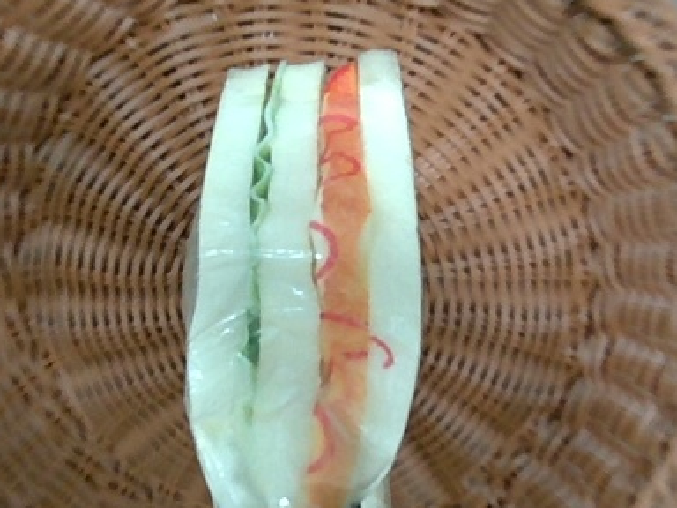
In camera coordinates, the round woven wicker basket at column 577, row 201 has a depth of 25.0 centimeters.
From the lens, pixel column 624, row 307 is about 24.2 centimeters away.
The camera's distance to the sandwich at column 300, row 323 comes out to 14.2 centimeters.
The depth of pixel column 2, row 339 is 26.3 centimeters.
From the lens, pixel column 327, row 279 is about 14.5 centimeters away.
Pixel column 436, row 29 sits 24.1 centimeters from the camera.
